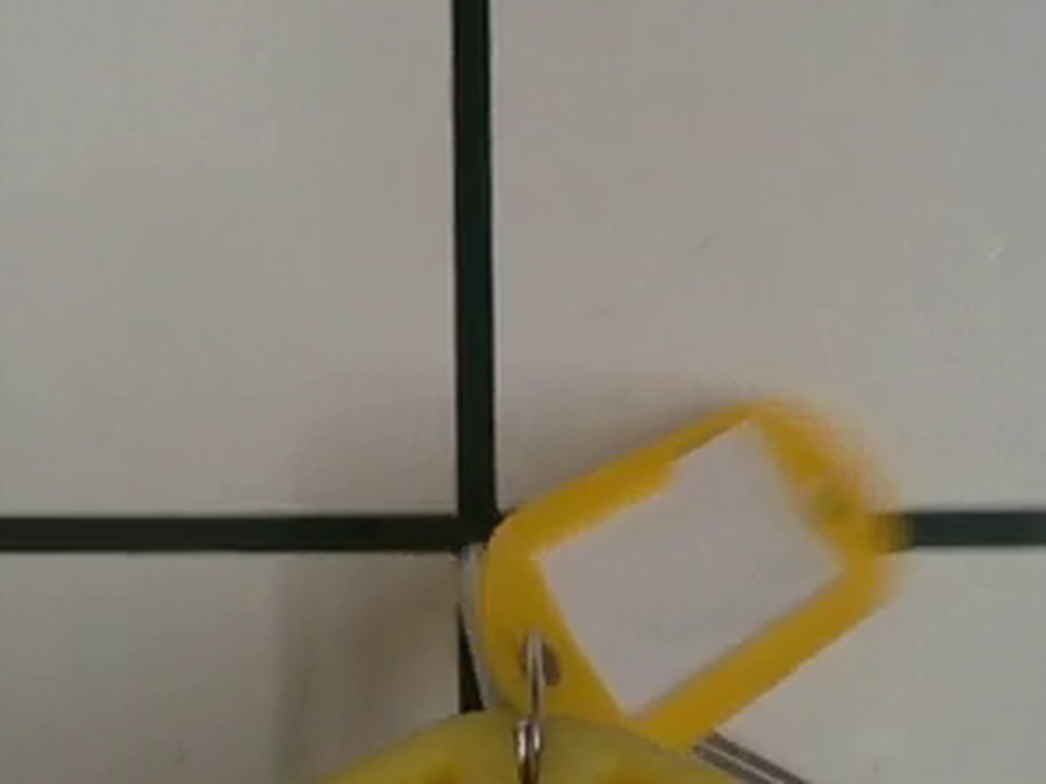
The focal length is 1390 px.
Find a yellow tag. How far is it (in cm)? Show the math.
Pixel: (683, 575)
Endpoints: (624, 460), (746, 704)
Apparent span = √((746 − 624)² + (704 − 460)²) = 273 px
Actual span ≈ 2.6 cm
Depth = focal length × actual span ÷ apparent span = 1390 × 2.6 ÷ 273 = 13.2 cm
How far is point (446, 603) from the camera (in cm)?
13.5
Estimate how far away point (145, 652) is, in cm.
13.6
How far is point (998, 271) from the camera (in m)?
0.133
